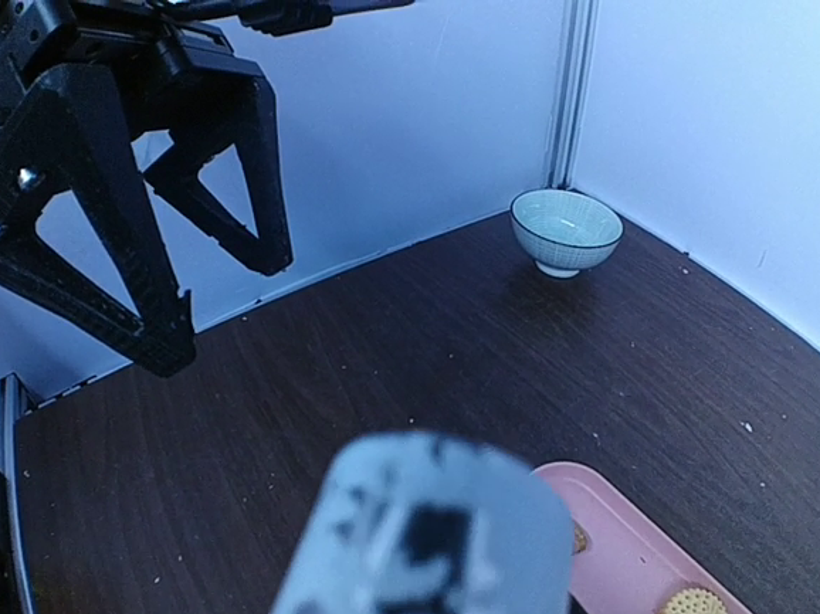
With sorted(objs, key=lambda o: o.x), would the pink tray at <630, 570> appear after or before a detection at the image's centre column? After.
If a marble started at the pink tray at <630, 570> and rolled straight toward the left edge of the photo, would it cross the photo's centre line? Yes.
